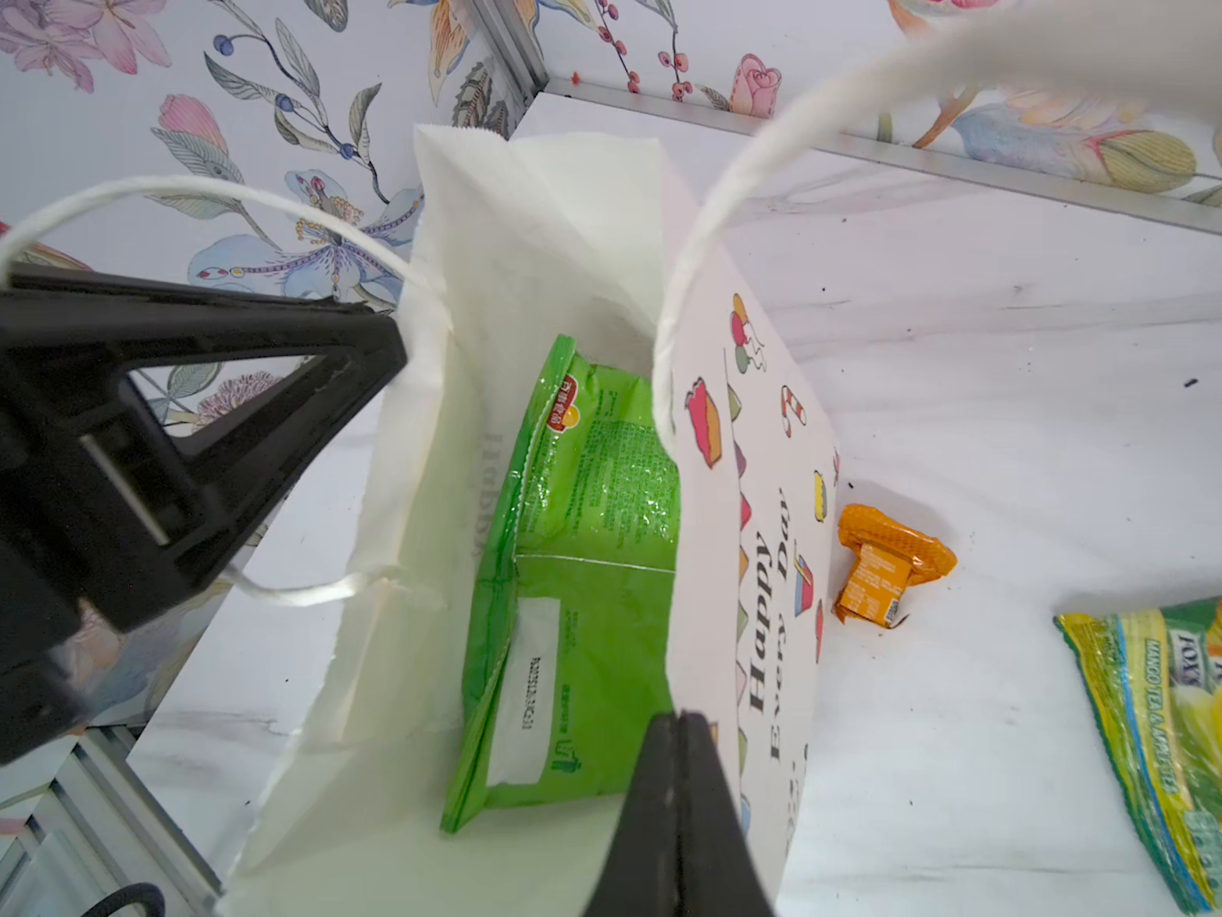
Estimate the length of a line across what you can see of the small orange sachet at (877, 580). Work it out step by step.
Actual size ≈ 6.0 cm
Edges: (859, 618), (904, 527)
Size in the image = √((904 - 859)² + (618 - 527)²) = 102 px
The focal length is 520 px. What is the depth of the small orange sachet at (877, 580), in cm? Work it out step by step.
Depth = focal length × actual size / size in the image = 520 × 6.0 / 102 = 30.6 cm
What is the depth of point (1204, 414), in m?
0.329
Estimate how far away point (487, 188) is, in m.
0.153
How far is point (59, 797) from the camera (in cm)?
44.7
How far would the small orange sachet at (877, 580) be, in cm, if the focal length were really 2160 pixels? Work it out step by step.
Depth = focal length × actual size / size in the image = 2160 × 6.0 / 102 = 127.1 cm
